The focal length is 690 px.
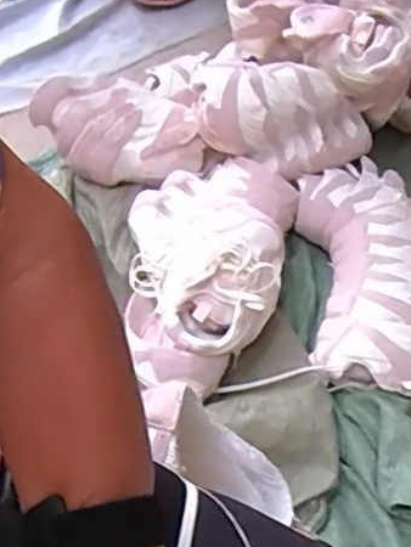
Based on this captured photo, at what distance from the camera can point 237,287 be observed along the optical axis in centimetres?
85.1

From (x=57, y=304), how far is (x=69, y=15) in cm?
140.4

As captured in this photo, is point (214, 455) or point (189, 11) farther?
point (189, 11)

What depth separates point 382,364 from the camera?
82.7 centimetres

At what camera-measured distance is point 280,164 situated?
103.4 centimetres

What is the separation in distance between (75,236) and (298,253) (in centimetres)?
76.7

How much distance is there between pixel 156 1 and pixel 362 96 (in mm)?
703

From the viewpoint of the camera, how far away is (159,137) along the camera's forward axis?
1.067 meters

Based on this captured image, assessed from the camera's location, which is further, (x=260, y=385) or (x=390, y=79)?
(x=390, y=79)

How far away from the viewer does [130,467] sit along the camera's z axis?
31.2cm

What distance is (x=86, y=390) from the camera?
0.311 m

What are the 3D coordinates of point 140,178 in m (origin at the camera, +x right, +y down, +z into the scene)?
(-0.097, -0.143, 1.038)

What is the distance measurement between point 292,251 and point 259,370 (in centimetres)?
25.0

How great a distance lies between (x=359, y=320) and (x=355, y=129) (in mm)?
393

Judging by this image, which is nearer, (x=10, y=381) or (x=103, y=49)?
(x=10, y=381)

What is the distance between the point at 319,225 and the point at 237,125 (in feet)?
0.624

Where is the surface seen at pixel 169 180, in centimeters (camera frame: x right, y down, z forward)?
(-5.2, -13.7, 101.6)

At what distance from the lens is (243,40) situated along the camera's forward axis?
1182 mm

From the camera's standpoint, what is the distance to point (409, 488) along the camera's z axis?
77.4 cm

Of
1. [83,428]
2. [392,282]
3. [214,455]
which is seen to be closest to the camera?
[83,428]

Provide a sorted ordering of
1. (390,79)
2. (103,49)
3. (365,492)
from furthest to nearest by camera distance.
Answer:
(103,49) → (390,79) → (365,492)

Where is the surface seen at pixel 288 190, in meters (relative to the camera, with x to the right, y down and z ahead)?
(0.125, -0.124, 1.025)

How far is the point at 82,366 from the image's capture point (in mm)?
313
